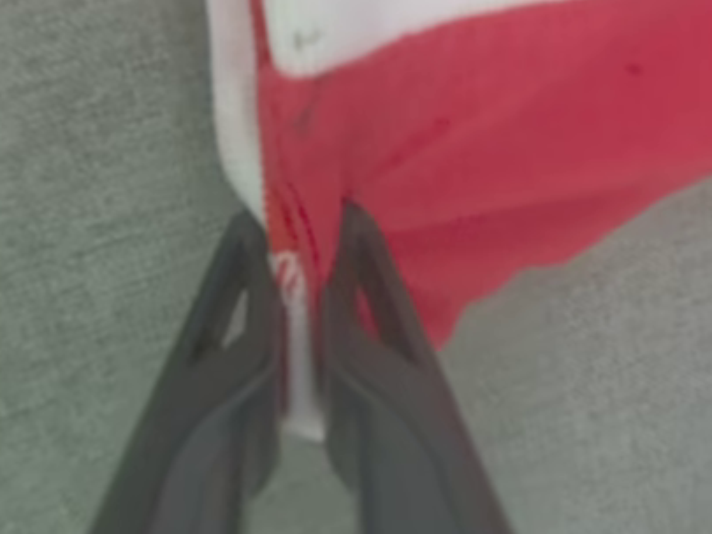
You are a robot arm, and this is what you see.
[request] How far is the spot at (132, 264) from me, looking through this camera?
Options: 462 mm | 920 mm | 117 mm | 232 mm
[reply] 117 mm
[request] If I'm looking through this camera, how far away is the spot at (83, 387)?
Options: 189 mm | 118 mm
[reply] 118 mm
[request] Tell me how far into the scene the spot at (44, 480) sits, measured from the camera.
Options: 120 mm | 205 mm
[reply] 120 mm
